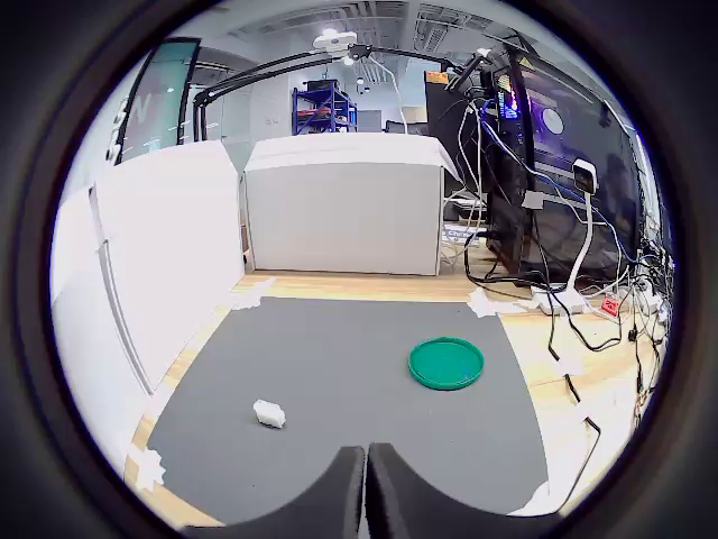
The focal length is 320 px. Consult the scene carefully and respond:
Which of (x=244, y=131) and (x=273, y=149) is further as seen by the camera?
(x=244, y=131)

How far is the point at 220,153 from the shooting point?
0.442 metres

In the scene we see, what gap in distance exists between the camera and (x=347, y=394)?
0.296 metres

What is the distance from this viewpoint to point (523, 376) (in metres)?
0.292

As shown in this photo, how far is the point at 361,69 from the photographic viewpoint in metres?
4.689

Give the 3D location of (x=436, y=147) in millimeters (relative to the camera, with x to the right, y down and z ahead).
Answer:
(124, -218, 476)

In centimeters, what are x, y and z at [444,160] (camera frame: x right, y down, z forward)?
(13.6, -19.6, 47.7)

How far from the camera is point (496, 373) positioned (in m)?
0.305

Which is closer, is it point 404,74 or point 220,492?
point 220,492

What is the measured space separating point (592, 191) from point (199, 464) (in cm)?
61.9

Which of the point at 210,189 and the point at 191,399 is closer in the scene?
the point at 191,399

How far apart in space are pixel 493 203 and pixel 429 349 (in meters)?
0.394

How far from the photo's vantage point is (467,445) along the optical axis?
0.221m

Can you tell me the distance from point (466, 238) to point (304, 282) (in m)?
0.387

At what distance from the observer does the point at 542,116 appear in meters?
0.348

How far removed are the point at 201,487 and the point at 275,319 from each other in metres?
0.297

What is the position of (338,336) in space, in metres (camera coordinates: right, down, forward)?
(-0.030, 0.071, 0.390)

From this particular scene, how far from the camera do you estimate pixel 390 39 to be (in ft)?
11.331

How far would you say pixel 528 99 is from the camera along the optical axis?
339 mm

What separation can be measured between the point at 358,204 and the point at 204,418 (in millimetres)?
395

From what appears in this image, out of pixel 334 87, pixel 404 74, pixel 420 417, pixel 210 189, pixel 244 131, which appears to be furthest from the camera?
pixel 404 74

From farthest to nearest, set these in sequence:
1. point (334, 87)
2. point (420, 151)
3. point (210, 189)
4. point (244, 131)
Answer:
point (244, 131)
point (334, 87)
point (420, 151)
point (210, 189)

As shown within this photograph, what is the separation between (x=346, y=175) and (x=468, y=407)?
38.0 centimetres
